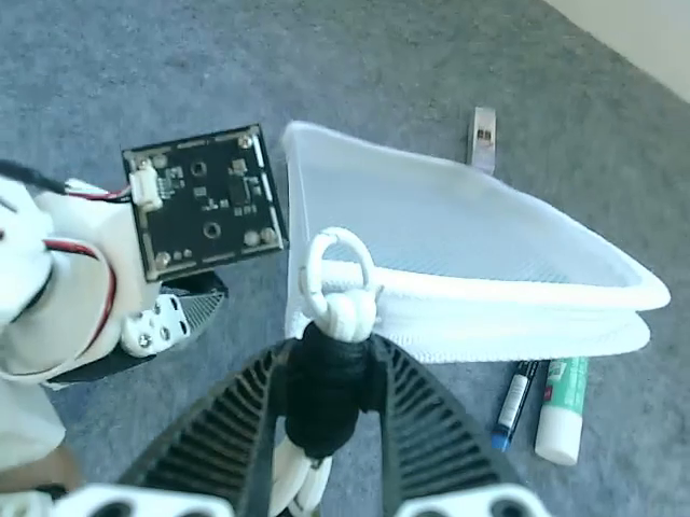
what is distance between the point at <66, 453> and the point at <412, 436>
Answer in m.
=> I get 0.201 m.
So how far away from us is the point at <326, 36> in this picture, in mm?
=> It's 401 mm away.
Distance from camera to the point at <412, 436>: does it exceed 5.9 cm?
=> yes
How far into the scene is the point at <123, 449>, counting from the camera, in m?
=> Roughly 0.227 m from the viewpoint.
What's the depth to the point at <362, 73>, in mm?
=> Its depth is about 381 mm.
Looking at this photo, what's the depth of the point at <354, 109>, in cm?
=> About 35.9 cm from the camera.
